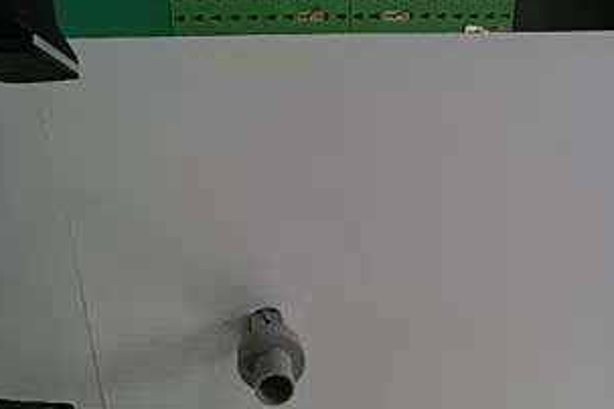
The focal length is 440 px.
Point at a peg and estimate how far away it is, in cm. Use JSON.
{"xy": [270, 365], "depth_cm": 39.0}
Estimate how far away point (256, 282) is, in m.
0.49
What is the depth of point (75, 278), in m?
0.46
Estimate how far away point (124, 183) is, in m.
0.44
